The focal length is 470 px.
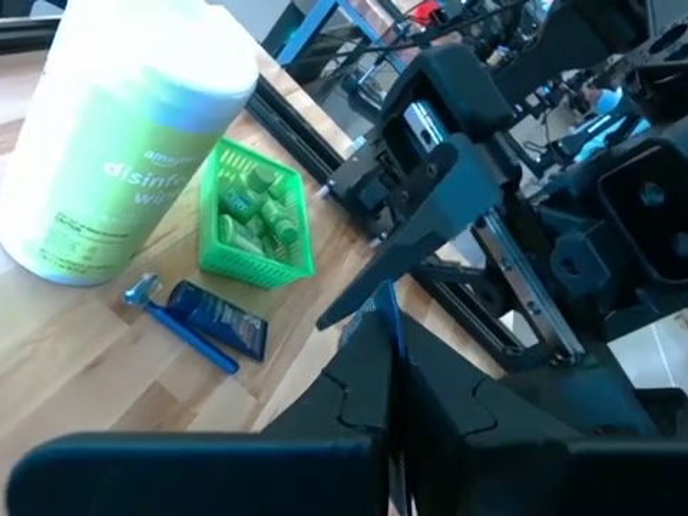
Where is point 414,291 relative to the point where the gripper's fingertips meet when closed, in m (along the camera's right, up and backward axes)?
(0.097, -0.031, -0.592)

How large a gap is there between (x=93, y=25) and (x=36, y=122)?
0.085 m

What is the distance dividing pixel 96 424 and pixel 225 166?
299 millimetres

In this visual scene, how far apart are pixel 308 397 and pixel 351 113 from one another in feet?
8.886

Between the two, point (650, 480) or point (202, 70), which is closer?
point (650, 480)

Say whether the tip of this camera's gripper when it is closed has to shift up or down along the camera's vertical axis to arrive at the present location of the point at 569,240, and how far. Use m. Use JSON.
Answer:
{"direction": "up", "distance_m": 0.027}

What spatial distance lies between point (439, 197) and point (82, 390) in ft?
0.980

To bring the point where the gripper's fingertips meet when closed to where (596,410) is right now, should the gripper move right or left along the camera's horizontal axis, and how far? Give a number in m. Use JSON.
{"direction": "right", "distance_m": 0.078}

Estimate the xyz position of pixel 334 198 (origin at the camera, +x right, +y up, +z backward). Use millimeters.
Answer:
(-14, 87, -686)

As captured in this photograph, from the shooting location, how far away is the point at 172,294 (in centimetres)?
40.7

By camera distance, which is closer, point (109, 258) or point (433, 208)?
point (433, 208)

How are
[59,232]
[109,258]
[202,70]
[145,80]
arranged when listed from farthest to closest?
1. [109,258]
2. [59,232]
3. [202,70]
4. [145,80]

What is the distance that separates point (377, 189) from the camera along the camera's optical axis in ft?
2.215

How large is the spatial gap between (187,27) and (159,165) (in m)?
0.082

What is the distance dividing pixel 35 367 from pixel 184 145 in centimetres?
19.1

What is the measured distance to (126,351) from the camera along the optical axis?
36.6cm

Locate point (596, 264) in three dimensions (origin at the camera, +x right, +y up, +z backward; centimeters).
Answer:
(9.4, -0.2, -17.1)

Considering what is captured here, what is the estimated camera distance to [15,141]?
403 millimetres

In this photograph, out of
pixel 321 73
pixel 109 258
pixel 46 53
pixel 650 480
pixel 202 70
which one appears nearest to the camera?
pixel 650 480

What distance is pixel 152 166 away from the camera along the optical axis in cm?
28.1

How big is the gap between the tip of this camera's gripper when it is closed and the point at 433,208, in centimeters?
7.4

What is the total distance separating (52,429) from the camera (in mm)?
305

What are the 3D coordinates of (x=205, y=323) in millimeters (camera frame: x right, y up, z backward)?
(-122, -57, -407)

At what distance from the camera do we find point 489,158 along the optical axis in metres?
0.177

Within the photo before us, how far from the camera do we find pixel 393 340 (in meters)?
0.089

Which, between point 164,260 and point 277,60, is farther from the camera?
point 277,60

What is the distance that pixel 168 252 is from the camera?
1.462 feet
